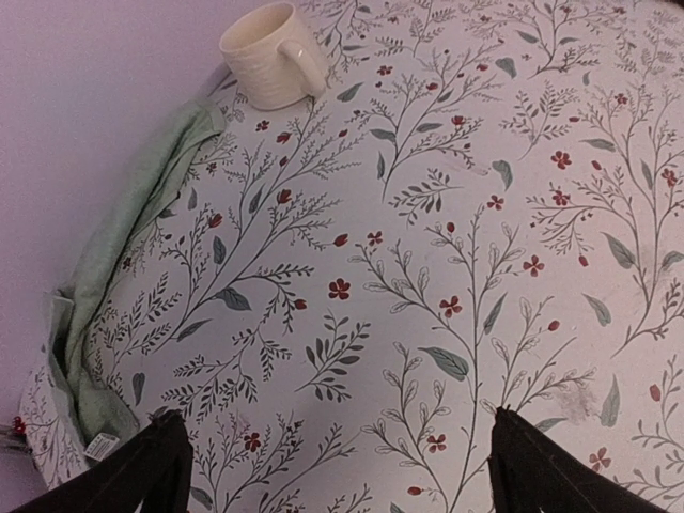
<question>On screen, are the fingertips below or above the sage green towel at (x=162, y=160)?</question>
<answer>below</answer>
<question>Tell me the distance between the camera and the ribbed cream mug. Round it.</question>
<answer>around 31 centimetres</answer>
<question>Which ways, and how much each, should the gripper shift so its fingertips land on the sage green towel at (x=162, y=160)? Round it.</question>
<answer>20 centimetres to the left, 2 centimetres up, 32 centimetres forward</answer>
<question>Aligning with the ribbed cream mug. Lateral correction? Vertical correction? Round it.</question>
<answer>6 centimetres to the left, 12 centimetres up</answer>
